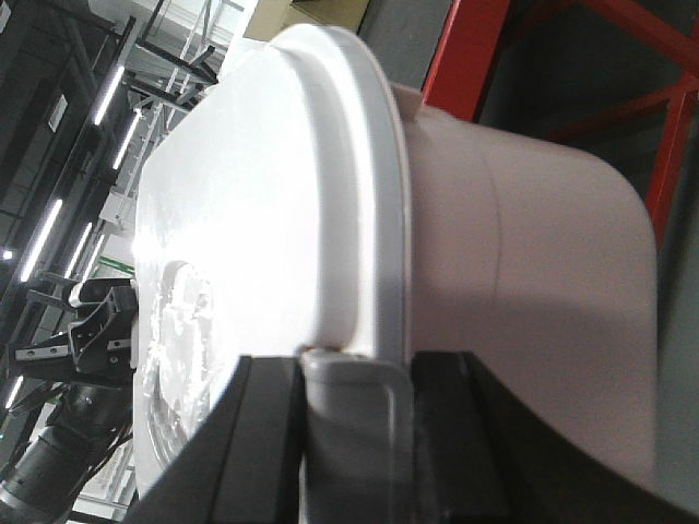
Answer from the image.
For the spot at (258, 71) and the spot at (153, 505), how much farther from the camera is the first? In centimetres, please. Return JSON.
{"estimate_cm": 8.0}

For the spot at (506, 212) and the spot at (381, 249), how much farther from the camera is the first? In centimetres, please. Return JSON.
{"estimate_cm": 2.3}

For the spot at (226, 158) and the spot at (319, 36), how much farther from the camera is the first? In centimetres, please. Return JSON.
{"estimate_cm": 3.7}

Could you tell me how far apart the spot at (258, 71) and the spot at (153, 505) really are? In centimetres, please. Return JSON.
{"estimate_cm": 11.5}

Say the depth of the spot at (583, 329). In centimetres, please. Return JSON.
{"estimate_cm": 14.0}

